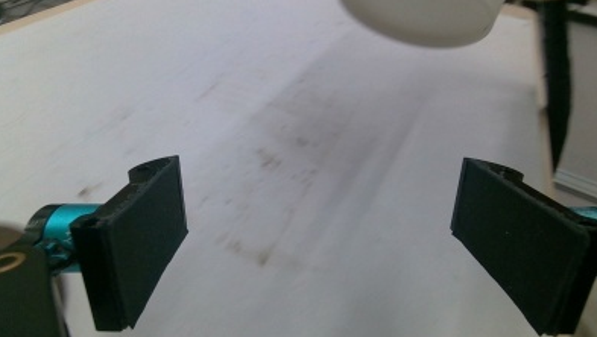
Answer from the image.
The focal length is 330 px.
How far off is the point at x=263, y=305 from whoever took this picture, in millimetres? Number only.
158
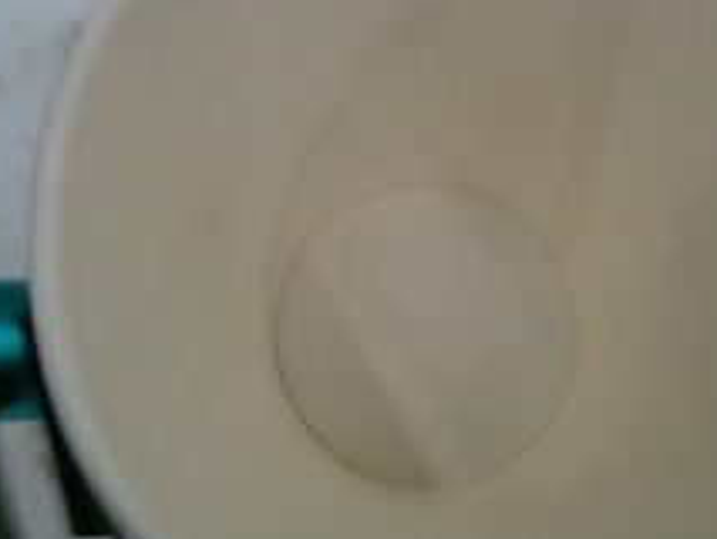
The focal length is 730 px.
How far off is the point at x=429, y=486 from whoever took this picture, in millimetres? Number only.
108
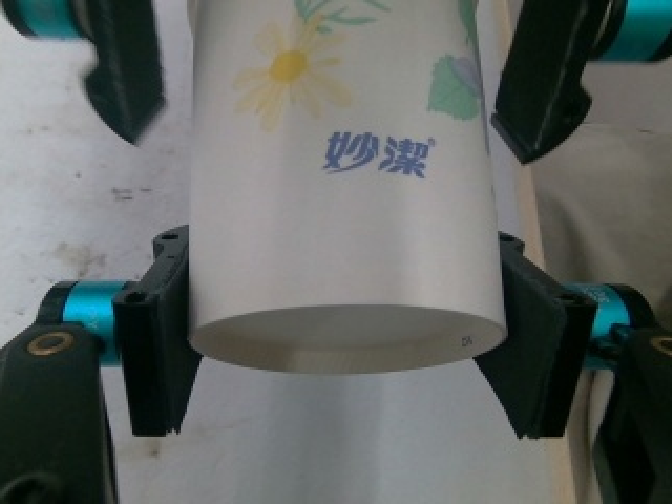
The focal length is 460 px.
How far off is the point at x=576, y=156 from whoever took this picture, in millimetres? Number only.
363
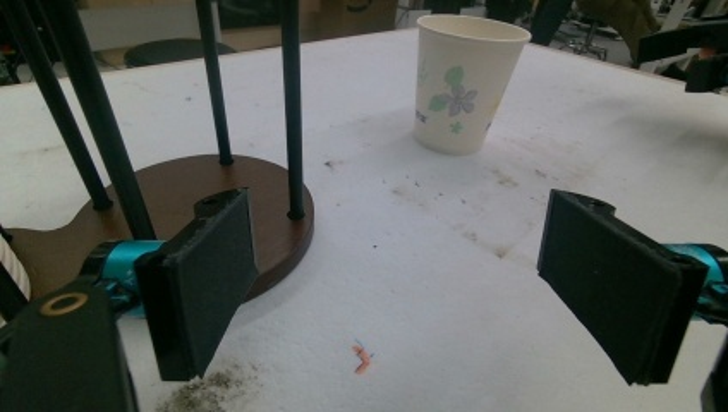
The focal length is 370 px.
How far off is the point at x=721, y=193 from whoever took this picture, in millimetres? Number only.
261
